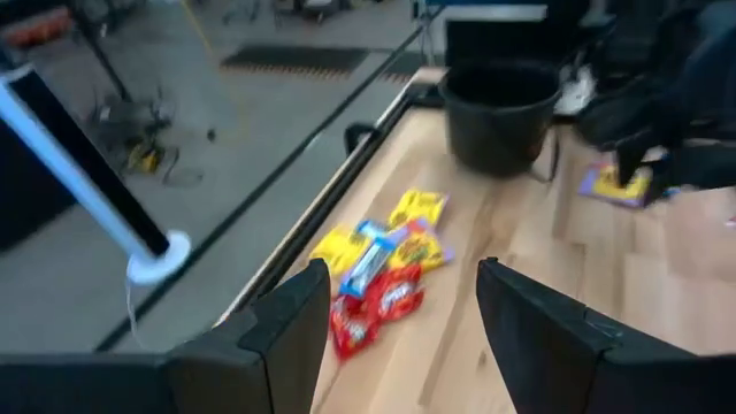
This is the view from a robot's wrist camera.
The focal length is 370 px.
Q1. The gripper tips — how far from the red packet near (395, 294) in centimeters? Number only.
A1. 35.1

